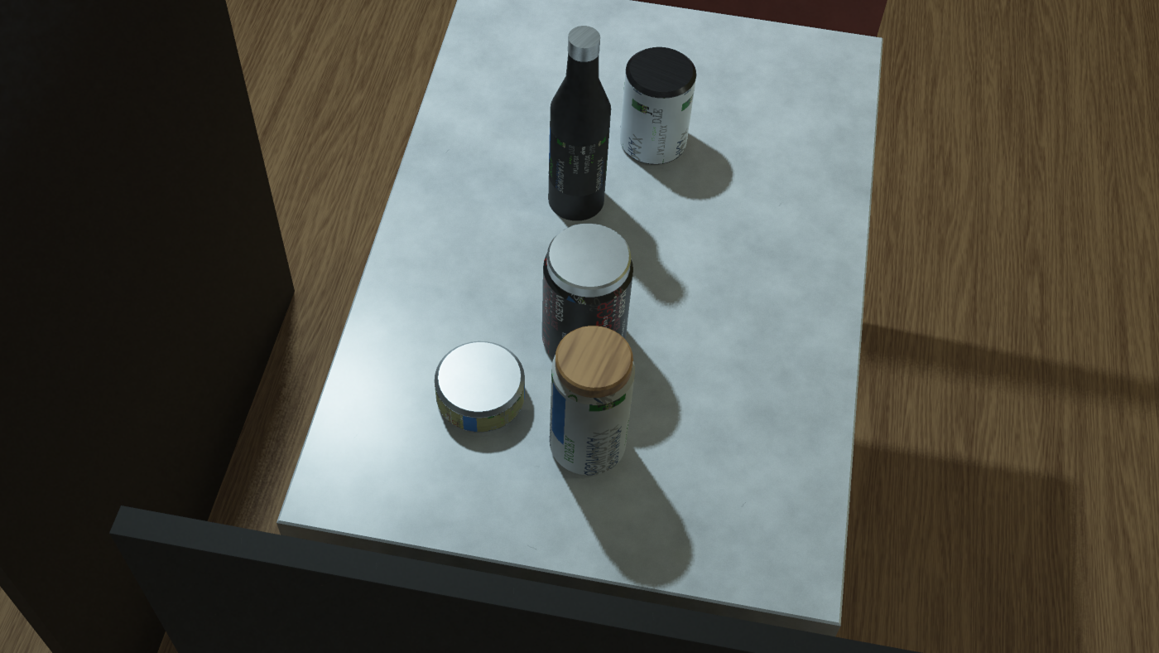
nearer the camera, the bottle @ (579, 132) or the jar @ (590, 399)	jar
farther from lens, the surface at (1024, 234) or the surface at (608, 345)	surface at (1024, 234)
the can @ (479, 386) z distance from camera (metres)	1.24
